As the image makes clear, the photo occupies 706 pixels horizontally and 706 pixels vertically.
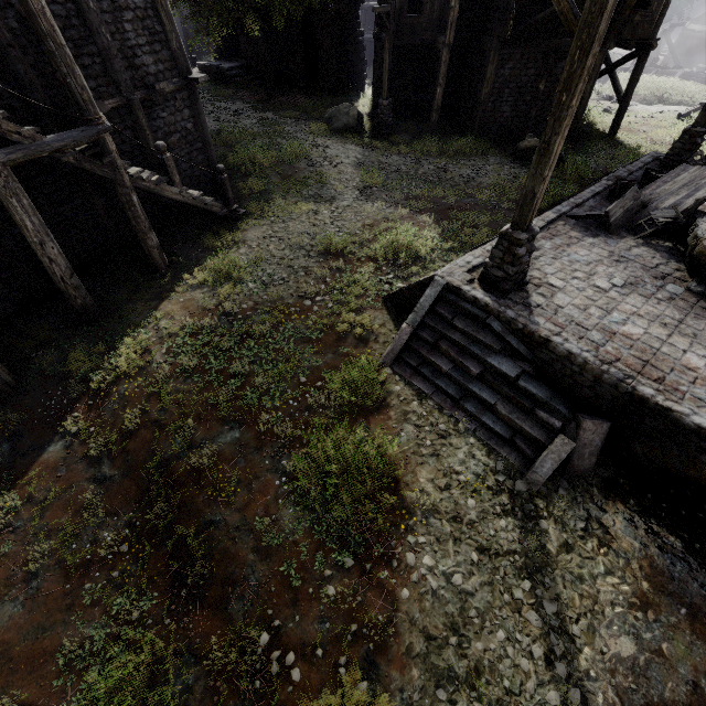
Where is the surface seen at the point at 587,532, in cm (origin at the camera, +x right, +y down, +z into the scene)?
(374, 286, 563)

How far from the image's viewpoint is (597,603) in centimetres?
499

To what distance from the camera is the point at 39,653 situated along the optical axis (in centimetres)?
502

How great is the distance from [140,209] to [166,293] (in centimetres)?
225

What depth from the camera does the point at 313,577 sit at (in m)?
5.24

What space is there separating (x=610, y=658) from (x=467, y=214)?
40.9ft

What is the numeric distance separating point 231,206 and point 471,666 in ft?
43.6

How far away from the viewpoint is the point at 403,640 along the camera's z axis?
4730 mm

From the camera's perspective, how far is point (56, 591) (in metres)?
5.52

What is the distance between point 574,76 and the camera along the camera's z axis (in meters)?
4.97

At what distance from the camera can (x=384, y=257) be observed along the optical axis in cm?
1111

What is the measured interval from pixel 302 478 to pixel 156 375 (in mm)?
4243

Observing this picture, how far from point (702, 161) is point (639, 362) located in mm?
9641

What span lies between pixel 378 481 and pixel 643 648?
4.06m

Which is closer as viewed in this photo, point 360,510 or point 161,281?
point 360,510

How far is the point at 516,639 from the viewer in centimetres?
472

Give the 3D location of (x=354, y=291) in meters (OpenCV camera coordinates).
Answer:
(0.05, -1.67, 9.62)

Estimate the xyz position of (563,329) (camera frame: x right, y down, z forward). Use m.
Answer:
(3.95, -0.45, 6.63)

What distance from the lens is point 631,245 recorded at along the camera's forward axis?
340 inches

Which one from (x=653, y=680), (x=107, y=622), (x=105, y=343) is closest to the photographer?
(x=653, y=680)

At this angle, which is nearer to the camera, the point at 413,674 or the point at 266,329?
the point at 413,674

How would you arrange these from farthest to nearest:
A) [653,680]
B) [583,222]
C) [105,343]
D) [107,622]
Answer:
[583,222], [105,343], [107,622], [653,680]

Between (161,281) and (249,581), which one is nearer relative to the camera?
(249,581)
